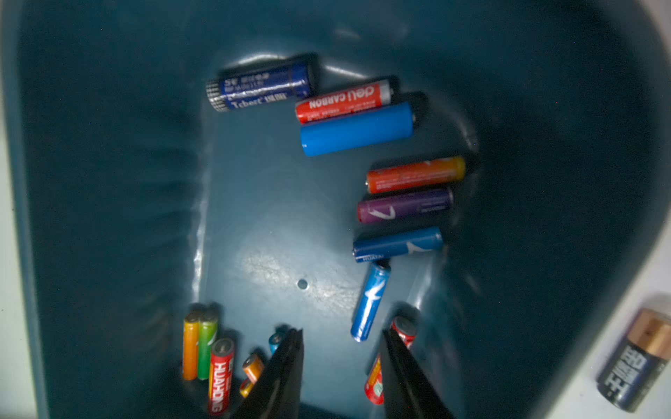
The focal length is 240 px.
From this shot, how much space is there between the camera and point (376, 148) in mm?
112

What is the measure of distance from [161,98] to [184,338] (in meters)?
0.129

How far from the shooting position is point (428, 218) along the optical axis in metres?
0.116

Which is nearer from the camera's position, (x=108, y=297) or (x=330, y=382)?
(x=108, y=297)

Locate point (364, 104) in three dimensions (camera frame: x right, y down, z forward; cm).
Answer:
(1.2, -4.1, 10.1)

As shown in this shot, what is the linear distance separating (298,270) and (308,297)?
17mm

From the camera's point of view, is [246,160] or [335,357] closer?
[246,160]

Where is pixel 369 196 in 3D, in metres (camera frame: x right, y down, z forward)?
(0.017, -0.006, 0.117)

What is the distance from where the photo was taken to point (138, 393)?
131mm

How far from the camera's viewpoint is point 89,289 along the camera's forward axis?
0.313 ft

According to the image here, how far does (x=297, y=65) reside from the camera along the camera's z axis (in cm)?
9.9

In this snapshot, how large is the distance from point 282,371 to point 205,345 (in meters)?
0.102

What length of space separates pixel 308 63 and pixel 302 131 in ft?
0.089

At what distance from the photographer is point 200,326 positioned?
143 mm

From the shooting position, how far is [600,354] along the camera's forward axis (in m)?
0.124

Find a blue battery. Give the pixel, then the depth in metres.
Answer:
(369,300), 0.125 metres

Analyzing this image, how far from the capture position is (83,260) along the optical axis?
0.091 meters

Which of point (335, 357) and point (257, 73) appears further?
point (335, 357)
